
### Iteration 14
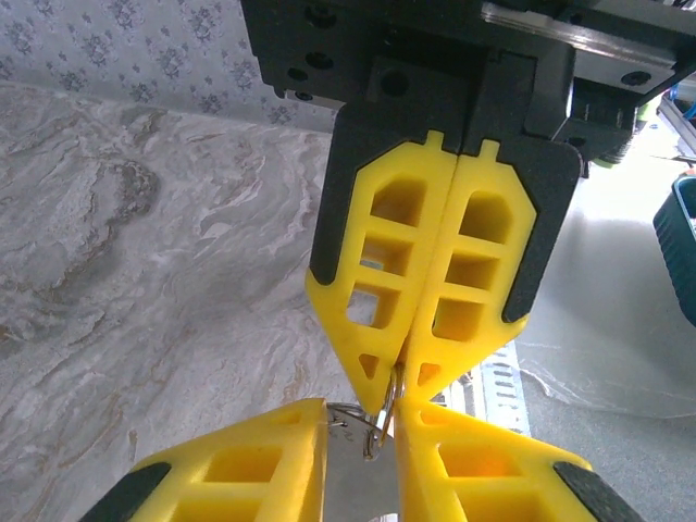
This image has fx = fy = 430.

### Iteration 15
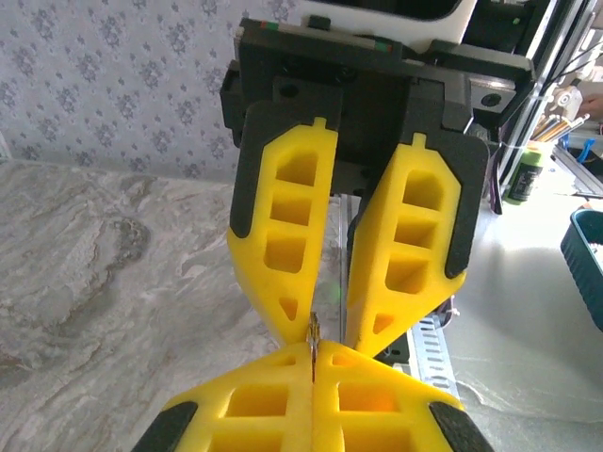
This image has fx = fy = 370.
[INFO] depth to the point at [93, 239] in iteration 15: 542 millimetres
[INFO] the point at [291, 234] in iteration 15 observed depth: 100 millimetres
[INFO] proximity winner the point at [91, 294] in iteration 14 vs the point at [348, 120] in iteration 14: the point at [348, 120] in iteration 14
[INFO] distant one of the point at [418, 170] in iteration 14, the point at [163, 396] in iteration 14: the point at [163, 396] in iteration 14
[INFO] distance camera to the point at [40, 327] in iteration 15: 419 millimetres
